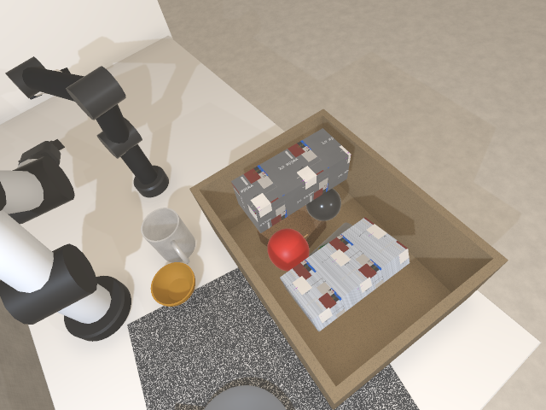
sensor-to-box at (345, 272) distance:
49.8 cm
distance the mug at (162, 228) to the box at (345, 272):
41.5 cm
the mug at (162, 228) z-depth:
73.3 cm
